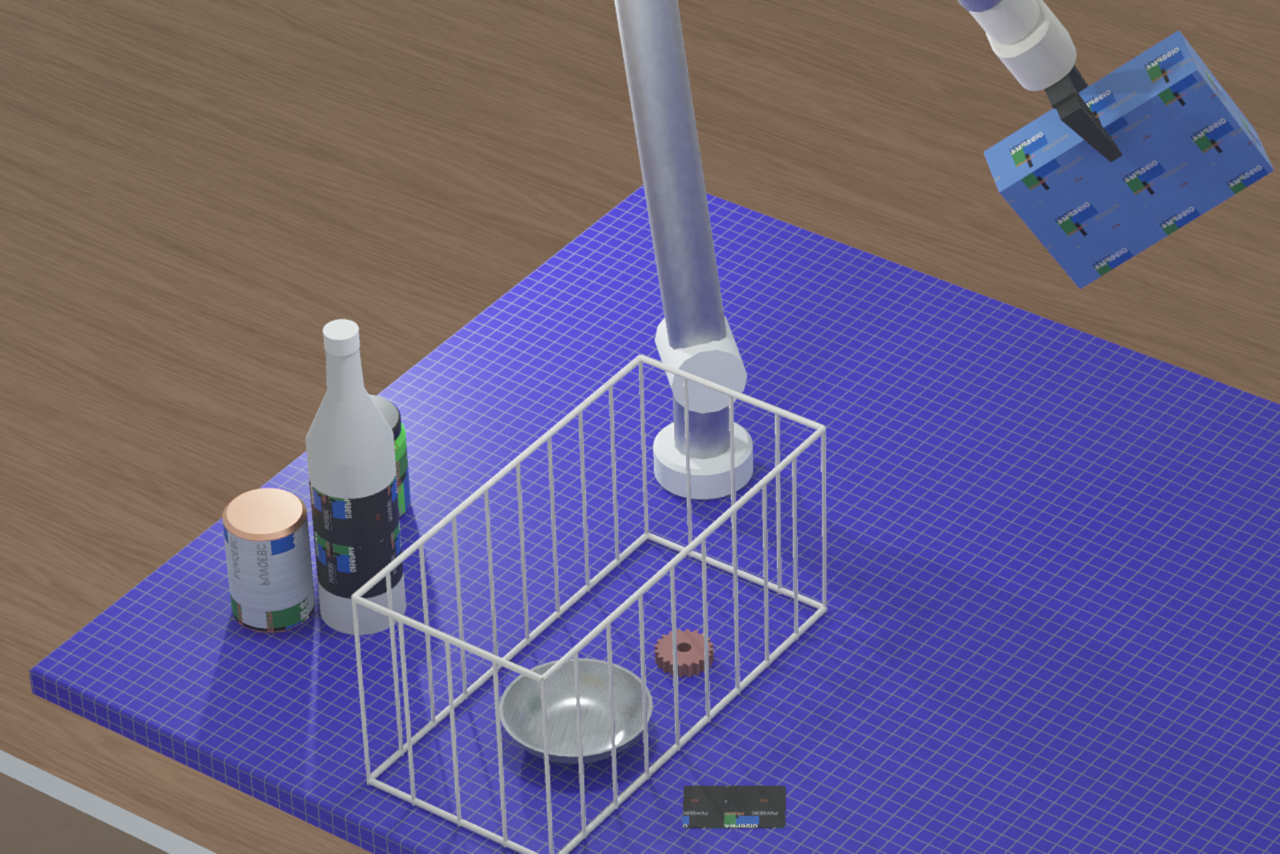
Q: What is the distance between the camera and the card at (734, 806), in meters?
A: 3.97
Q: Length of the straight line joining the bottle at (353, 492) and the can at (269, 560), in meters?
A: 0.11
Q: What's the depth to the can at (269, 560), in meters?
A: 4.12
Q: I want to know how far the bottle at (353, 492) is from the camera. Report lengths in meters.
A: 4.08
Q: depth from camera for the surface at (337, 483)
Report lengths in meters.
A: 4.07
